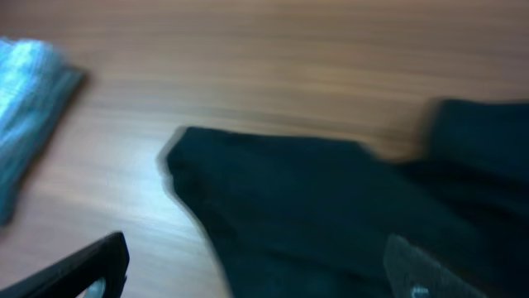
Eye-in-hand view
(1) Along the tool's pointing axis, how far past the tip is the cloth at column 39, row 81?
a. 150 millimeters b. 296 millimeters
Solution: b. 296 millimeters
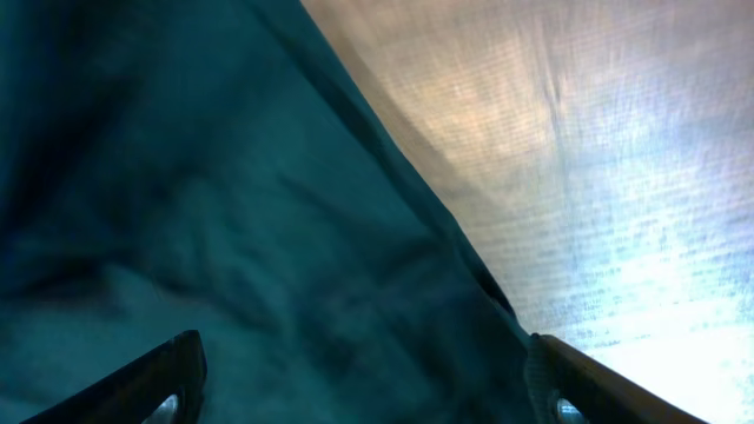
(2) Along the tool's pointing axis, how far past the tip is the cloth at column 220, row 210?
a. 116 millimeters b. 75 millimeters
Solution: b. 75 millimeters
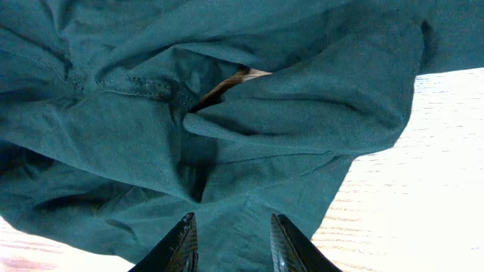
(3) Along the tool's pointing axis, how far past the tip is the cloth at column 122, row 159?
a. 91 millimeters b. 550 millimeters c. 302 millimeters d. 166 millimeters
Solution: a. 91 millimeters
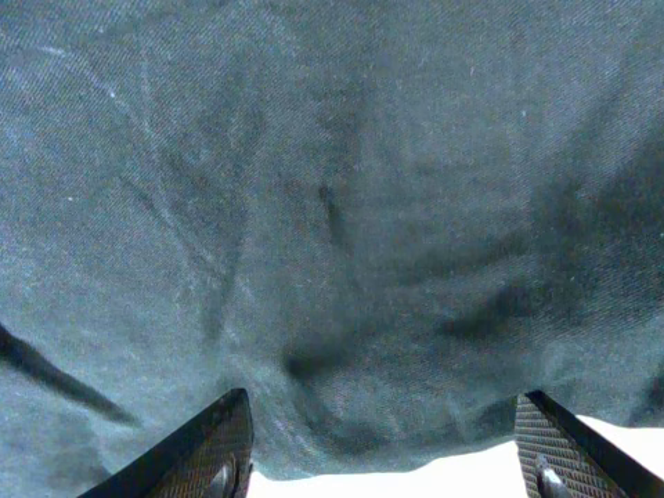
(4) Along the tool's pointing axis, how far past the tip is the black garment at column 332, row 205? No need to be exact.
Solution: 20 millimeters
